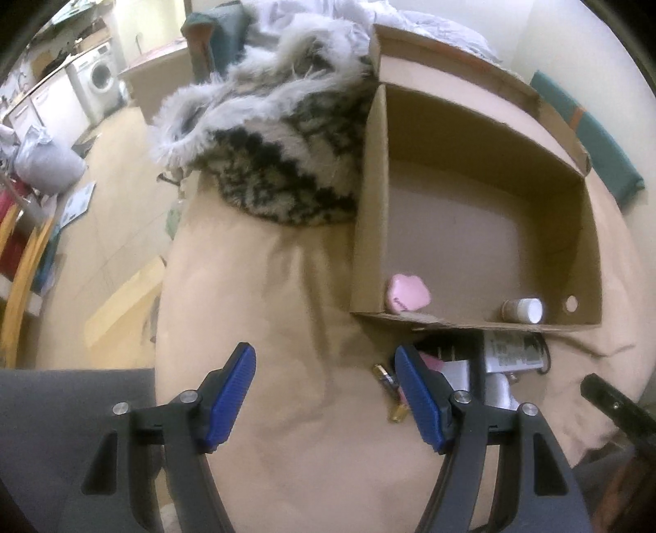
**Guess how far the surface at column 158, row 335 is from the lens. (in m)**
The depth is 0.20 m.

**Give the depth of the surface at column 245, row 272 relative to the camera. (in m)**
The depth is 0.23 m.

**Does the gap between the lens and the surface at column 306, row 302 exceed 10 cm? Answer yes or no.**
yes

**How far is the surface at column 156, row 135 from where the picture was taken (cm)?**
It's roughly 23 cm from the lens.

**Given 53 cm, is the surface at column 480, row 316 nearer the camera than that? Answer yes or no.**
yes

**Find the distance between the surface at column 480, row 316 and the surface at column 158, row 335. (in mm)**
It comes to 332 mm.

